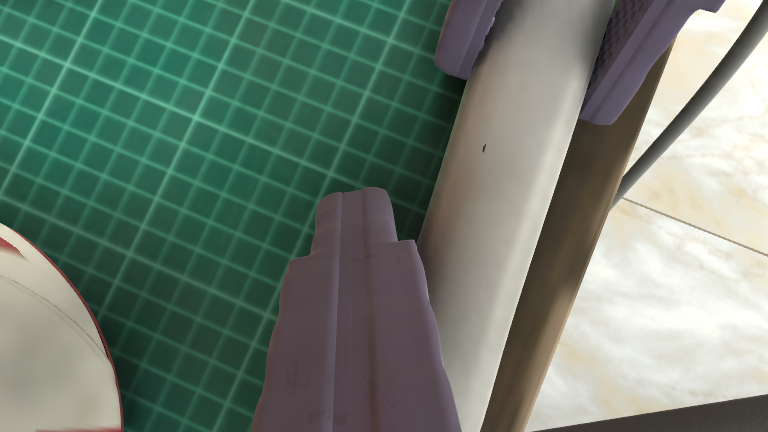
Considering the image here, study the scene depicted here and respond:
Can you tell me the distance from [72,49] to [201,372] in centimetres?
12.0

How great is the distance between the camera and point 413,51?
228 mm

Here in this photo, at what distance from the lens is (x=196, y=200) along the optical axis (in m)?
0.223

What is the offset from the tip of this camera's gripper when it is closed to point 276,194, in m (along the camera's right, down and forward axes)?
(-0.027, -0.010, 0.014)

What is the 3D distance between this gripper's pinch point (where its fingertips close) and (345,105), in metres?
0.044

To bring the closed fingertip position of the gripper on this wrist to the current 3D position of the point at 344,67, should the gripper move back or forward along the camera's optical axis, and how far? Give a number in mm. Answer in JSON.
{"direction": "forward", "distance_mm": 20}

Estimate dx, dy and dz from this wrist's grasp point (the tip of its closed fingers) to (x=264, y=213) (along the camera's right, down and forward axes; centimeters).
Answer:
(-3.1, -0.4, 1.3)

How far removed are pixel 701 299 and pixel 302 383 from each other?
91.8cm

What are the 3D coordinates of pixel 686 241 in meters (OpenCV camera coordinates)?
(0.414, 0.035, 0.925)

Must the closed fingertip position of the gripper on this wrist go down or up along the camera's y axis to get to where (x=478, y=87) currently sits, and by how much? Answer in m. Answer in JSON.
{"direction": "up", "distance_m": 0.039}

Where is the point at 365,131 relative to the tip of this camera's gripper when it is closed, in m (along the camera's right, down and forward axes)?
(0.002, -0.031, 0.016)

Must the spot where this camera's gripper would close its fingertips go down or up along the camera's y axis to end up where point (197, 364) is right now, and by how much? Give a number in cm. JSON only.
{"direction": "down", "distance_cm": 4.4}

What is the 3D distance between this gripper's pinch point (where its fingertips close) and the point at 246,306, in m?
0.045

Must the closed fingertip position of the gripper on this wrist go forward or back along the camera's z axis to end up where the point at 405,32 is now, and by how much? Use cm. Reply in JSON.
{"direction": "forward", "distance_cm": 2.1}

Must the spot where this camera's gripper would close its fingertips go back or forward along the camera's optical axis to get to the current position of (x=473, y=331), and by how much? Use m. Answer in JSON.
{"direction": "back", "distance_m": 0.030}

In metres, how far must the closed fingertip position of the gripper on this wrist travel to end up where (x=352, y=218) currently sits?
0.027

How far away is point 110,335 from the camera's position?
21.7cm

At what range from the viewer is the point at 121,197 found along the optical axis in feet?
0.737

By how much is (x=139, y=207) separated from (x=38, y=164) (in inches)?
1.52

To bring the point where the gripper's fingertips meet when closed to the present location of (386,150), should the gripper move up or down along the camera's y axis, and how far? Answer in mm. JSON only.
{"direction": "up", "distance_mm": 25}
